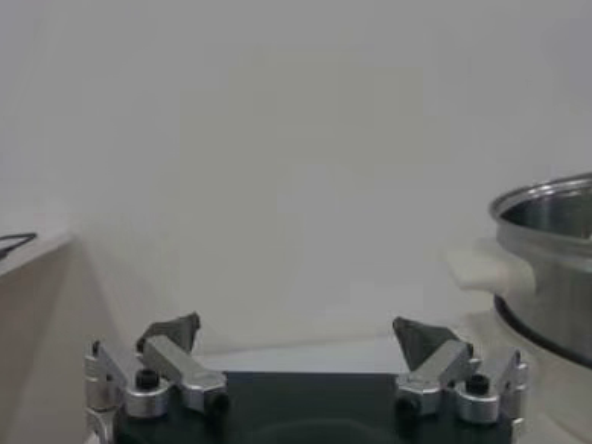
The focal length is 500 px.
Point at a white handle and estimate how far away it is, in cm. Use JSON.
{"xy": [487, 269], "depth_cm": 31.6}
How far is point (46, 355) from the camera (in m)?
0.753
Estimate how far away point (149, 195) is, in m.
0.698
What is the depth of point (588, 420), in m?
0.285
